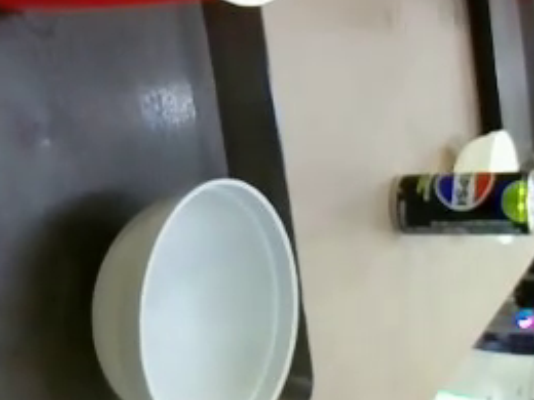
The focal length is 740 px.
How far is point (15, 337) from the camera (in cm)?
27.3
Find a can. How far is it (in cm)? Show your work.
Location: (434, 202)
Endpoints: (465, 173), (465, 232)
Apparent size = 232 - 173 = 59 px
Actual size ≈ 4.7 cm
Depth = focal length × actual size / apparent size = 740 × 4.7 / 59 = 58.9 cm
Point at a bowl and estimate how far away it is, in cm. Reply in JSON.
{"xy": [198, 294], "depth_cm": 35.3}
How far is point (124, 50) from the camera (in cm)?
32.8
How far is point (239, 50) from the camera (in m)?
0.39
